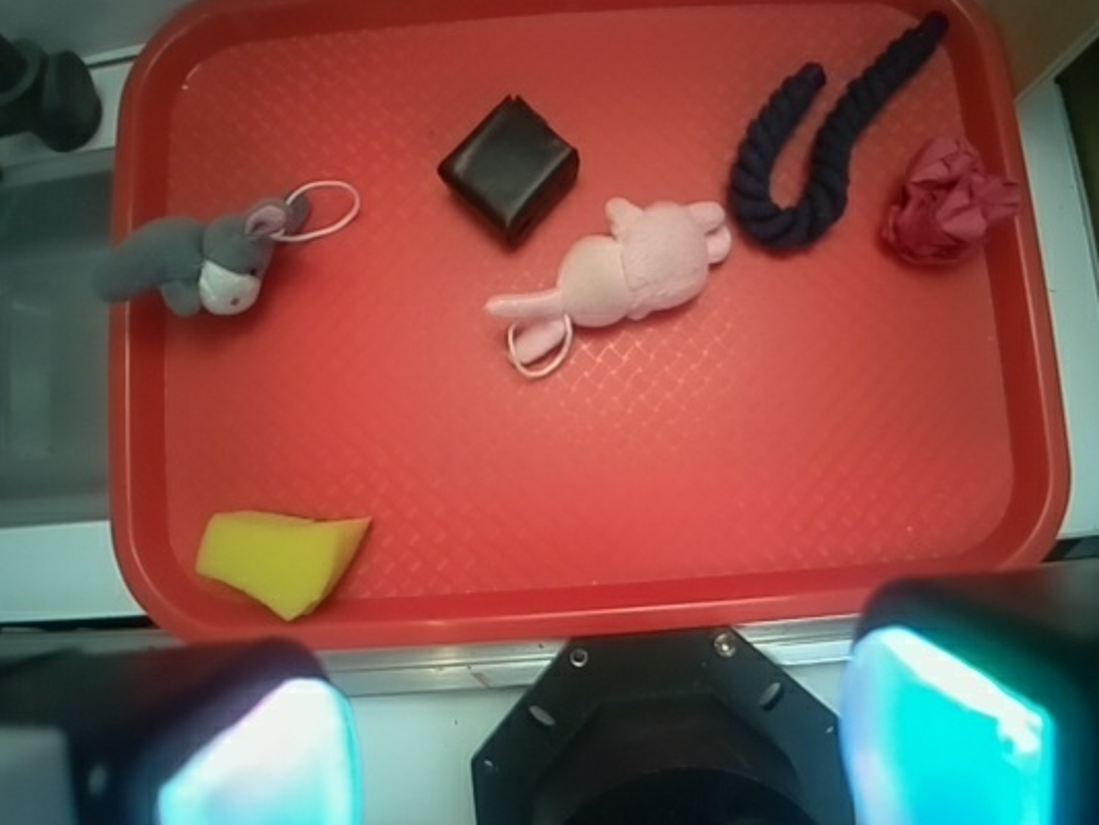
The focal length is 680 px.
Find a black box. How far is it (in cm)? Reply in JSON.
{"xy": [509, 165], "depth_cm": 28.2}
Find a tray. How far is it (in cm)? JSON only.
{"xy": [807, 472], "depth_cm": 29.7}
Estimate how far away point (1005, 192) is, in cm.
26.8
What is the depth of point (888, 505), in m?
0.30
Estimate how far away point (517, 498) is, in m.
0.29
